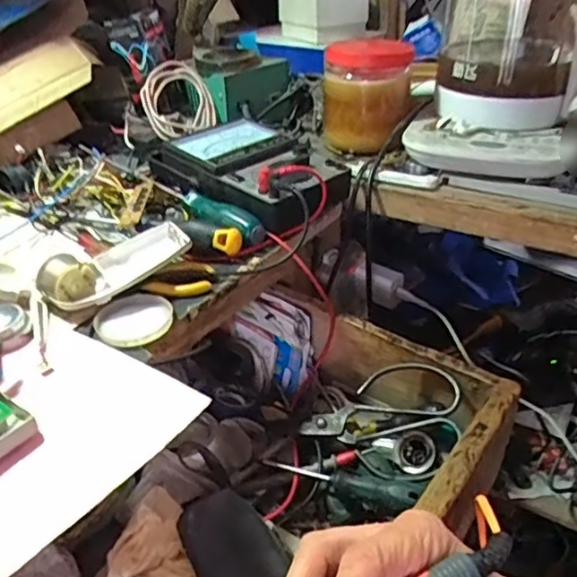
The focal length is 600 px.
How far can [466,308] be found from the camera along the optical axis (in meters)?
0.931

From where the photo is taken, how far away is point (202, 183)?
56.5cm

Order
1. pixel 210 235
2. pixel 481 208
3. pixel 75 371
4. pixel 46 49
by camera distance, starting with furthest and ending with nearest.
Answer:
pixel 46 49
pixel 481 208
pixel 210 235
pixel 75 371

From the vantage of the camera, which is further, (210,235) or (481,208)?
(481,208)

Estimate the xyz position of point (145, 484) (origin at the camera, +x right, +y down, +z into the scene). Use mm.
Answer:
(-117, 161, 490)

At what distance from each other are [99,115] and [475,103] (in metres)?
0.451

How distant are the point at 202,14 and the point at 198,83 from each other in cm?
8.0

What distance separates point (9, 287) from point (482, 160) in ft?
1.407

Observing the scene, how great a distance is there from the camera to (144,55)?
26.82 inches

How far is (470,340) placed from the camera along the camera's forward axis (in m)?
0.872

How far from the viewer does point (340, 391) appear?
1.922 feet

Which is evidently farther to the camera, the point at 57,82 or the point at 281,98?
the point at 281,98

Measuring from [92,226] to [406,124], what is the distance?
33.7 centimetres

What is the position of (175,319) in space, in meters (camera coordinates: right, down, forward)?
(-0.085, 0.023, 0.445)

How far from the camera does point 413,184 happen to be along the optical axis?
1.946 feet

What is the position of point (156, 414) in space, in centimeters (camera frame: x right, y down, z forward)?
(-8.0, 7.6, 35.9)

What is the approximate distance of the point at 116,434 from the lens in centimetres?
35.2

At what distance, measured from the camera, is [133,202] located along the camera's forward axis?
0.550 m

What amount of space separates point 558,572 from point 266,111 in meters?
0.817

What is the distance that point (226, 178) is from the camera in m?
0.542

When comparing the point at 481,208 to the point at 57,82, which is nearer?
the point at 481,208

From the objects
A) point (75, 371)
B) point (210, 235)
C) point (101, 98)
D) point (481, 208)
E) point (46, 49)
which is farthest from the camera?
point (101, 98)

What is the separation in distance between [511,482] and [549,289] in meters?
0.330
